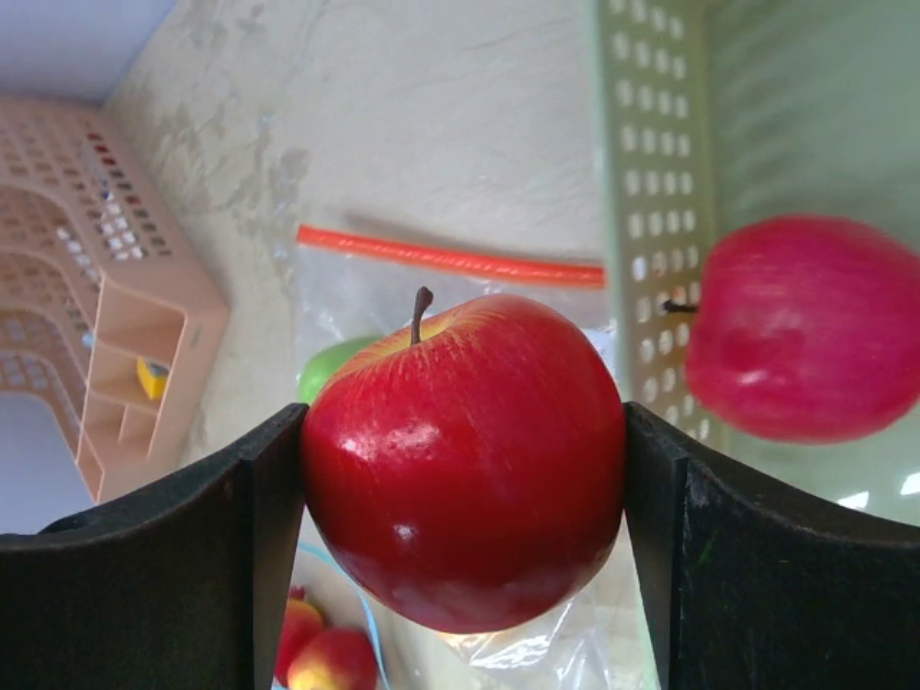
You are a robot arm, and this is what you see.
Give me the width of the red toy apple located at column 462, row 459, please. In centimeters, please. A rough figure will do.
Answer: Close to 7 centimeters.
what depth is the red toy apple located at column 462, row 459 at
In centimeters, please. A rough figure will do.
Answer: Depth: 10 centimeters.
